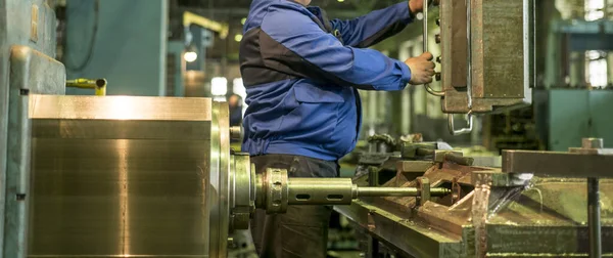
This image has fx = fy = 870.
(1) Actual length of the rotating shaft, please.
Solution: 0.74 m
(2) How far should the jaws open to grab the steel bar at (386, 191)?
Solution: 0.03 m
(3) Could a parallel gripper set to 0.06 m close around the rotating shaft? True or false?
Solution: false
